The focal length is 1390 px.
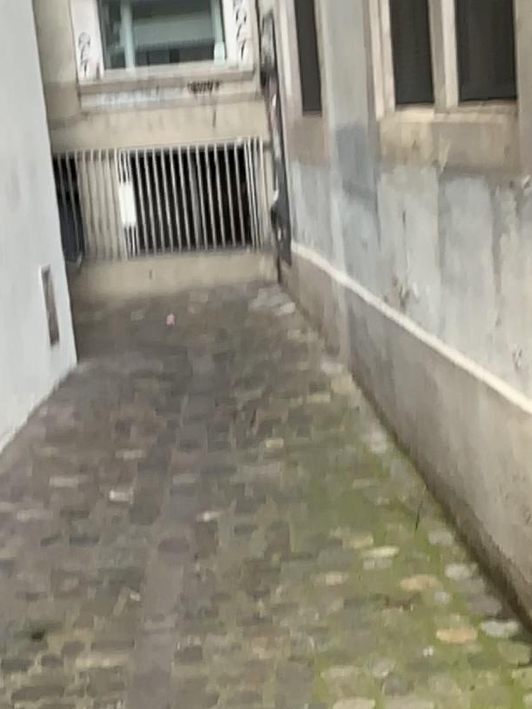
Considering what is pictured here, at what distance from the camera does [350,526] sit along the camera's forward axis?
3848 millimetres

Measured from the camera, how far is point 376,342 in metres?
4.79

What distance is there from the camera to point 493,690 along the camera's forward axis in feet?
9.48

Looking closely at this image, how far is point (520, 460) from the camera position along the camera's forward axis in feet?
10.1

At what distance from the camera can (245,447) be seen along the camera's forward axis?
4553 millimetres

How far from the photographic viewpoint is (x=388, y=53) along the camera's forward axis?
14.3 feet

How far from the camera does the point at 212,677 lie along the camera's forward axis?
3.06 m

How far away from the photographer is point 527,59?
9.45ft
